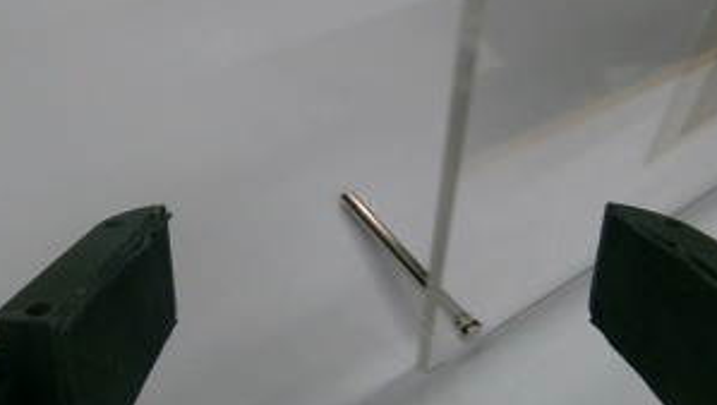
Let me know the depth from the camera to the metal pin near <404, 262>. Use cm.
around 18.4 centimetres
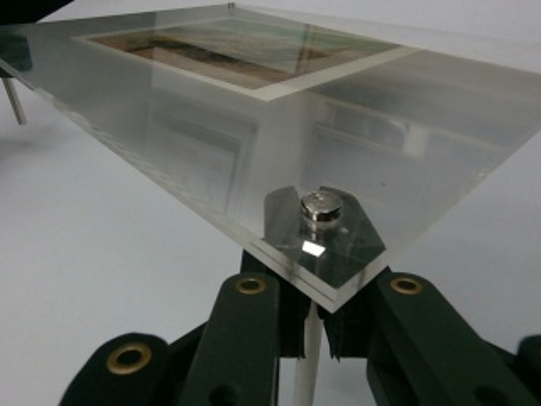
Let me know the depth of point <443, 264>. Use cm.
around 14.4 centimetres
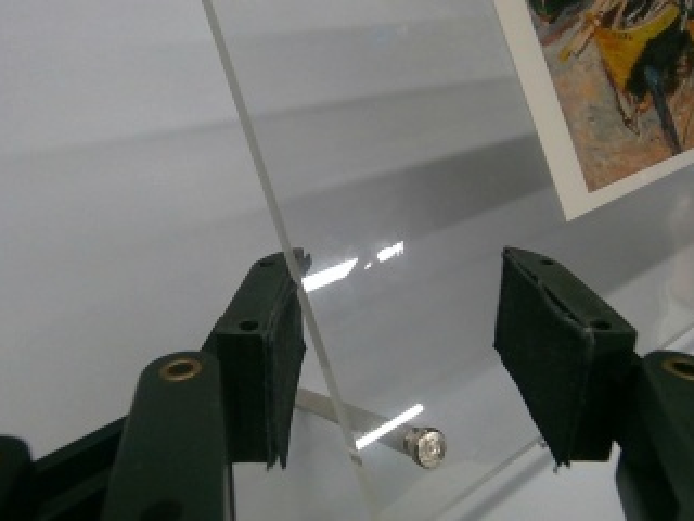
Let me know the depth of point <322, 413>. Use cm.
around 15.3 centimetres
